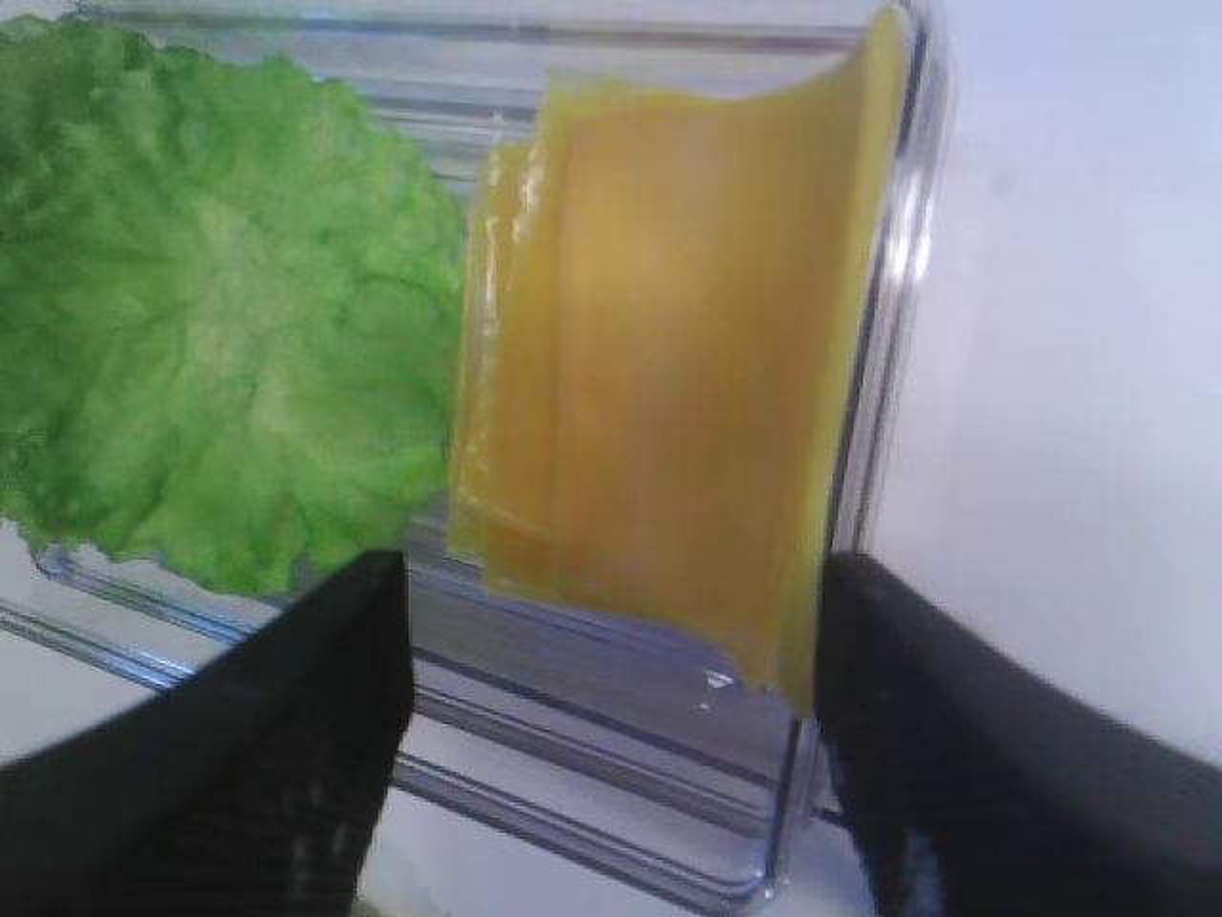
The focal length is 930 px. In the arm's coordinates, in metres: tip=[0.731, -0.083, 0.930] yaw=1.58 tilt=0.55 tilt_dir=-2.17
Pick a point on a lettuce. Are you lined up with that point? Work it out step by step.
Lettuce: at (231, 253)
Spot straight below the gripper: (707, 566)
Offset right in the picture ≈ -0.119 m
Offset up in the picture ≈ 0.058 m
Picture right, in the arm's axes = (cos(yaw), sin(yaw)) = (cos(1.58), sin(1.58)) = (-0.009, 1.000)
Picture up, in the arm's axes = (-sin(yaw), cos(yaw)) = (-1.000, -0.009)
Move = offset right * picture right + offset up * picture up = -0.119 * (-0.009, 1.000) + 0.058 * (-1.000, -0.009) = (-0.057, -0.120) m
Goal = tip + move = (0.731, -0.083) + (-0.057, -0.120) = (0.674, -0.203) m
Length of the move = sqrt((-0.057)^2 + (-0.120)^2) = 0.133 m
Lined up (within 0.02 m)? 0.133 >= 0.02, so no
